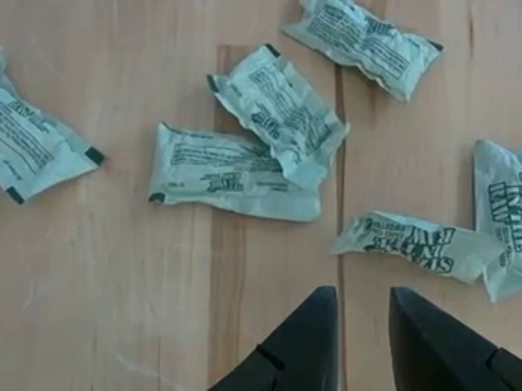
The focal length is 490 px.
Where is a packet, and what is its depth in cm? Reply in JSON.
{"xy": [362, 43], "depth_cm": 17.8}
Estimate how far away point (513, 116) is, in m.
0.193
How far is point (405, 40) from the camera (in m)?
0.178
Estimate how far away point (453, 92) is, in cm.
19.0
